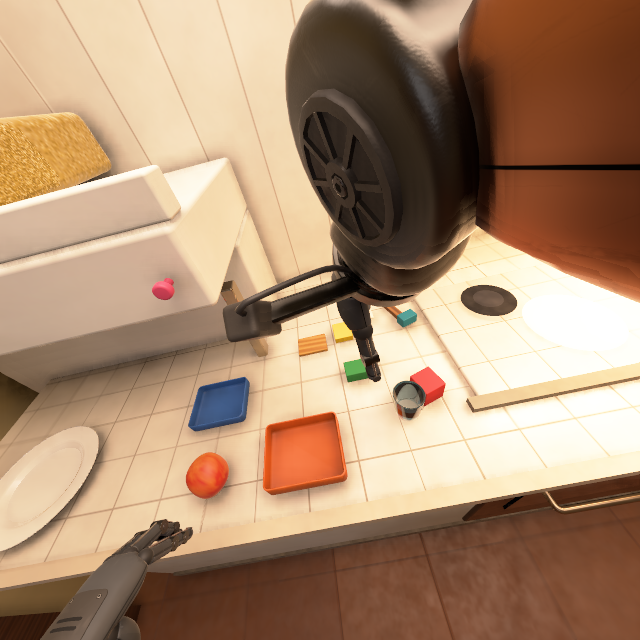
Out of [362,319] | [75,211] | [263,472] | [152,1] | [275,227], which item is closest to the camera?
[362,319]

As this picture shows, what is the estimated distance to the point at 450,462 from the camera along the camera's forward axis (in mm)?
443

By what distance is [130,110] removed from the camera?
0.603 m

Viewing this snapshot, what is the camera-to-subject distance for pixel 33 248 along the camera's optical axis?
1.127ft

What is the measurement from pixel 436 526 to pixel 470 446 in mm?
871

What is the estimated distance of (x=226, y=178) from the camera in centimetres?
62.8

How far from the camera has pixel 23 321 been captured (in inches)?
15.58

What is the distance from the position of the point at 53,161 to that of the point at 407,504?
0.904 meters

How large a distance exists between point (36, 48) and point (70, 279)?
1.928 feet

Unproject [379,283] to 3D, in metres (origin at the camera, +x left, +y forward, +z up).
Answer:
(-0.029, 0.120, 0.018)

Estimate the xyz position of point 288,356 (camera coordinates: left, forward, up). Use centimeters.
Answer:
(8.8, 69.6, -10.1)

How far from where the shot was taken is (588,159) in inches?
1.31

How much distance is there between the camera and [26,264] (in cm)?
34.1

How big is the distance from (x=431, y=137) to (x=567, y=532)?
62.95 inches

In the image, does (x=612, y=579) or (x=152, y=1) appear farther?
(x=612, y=579)

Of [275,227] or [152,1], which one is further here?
[275,227]

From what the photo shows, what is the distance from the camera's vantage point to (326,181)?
78 millimetres

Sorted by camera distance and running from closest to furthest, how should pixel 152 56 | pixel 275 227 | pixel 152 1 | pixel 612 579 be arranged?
pixel 152 1 < pixel 152 56 < pixel 275 227 < pixel 612 579

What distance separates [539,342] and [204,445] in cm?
78.1

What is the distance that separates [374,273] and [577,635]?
4.948 feet

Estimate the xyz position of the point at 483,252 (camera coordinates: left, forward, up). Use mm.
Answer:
(-560, 857, 231)

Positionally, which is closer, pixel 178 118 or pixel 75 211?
pixel 75 211

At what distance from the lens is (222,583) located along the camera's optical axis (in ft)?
3.542
